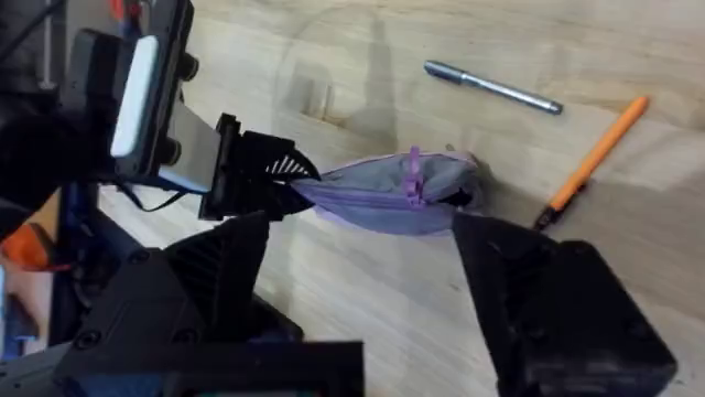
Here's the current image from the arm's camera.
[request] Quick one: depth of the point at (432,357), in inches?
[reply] The depth is 18.0 inches.
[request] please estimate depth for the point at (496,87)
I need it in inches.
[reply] 15.2 inches or so.
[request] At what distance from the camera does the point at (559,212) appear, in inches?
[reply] Roughly 14.3 inches.
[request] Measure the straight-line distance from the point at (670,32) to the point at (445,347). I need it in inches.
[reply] Around 14.0 inches, point to point.
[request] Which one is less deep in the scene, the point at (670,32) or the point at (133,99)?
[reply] The point at (133,99) sits closer.
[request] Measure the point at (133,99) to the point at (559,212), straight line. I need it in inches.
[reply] I get 13.9 inches.
